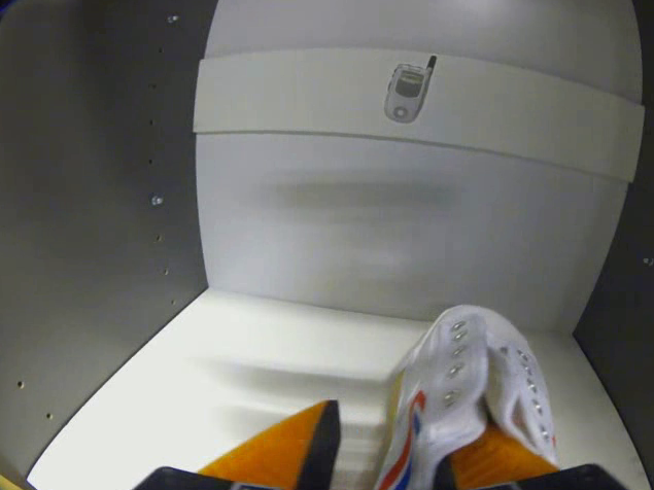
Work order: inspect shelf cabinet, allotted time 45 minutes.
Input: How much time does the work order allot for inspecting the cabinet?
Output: 45 minutes
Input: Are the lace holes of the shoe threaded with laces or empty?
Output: The lace holes look empty, with no laces threaded through them.
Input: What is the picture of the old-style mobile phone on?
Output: The pale strip across the back wall
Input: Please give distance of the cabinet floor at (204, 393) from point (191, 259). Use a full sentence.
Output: The distance separating the cabinet floor at (204, 393) and point (191, 259) is roughly 13.5 centimeters.
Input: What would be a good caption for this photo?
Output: A gripper with orange fingers holds a white shoe inside a cabinet with pale back and dark side walls.
